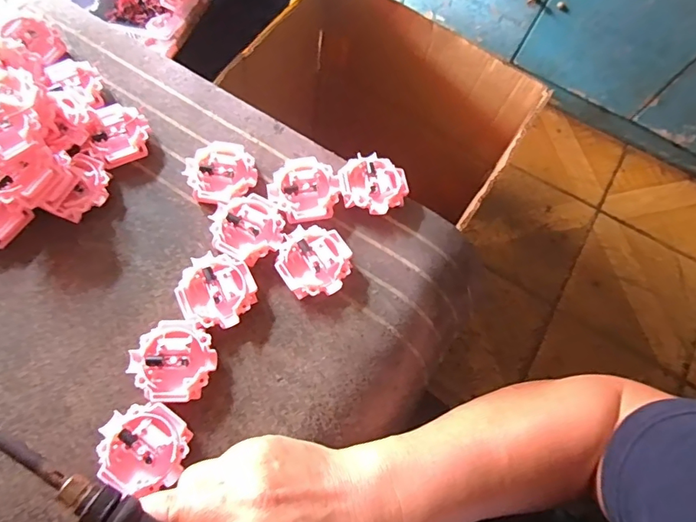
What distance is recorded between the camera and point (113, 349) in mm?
302

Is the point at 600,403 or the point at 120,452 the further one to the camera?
the point at 600,403

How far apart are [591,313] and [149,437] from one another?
3.466 feet

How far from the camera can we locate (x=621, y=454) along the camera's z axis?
29.7 centimetres

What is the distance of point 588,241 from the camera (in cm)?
115.5

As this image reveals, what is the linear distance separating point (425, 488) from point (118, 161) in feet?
1.056

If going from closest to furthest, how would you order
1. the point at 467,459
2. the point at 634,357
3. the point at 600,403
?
1. the point at 467,459
2. the point at 600,403
3. the point at 634,357

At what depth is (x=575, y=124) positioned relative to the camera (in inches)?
50.85

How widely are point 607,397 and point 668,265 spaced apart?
40.42 inches

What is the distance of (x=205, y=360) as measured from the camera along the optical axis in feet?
0.978

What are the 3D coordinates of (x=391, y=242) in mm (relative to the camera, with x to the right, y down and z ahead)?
(33, -14, 355)

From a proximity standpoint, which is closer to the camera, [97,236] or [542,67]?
[97,236]

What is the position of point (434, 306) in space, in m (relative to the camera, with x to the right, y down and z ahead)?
(0.065, 0.034, 0.353)

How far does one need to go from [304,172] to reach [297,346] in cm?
13.5

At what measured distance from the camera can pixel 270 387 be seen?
30.4 cm

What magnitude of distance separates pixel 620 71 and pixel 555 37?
16.6 cm

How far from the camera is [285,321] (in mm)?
323

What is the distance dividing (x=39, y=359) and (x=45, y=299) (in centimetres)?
4.2

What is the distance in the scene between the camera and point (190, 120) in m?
0.384

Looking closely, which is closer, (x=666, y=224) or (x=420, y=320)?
(x=420, y=320)

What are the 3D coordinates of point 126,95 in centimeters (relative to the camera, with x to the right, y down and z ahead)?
(-19.5, -14.5, 38.8)

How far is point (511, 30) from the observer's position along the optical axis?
3.844 ft

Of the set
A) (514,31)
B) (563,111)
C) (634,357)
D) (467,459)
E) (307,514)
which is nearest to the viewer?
(307,514)
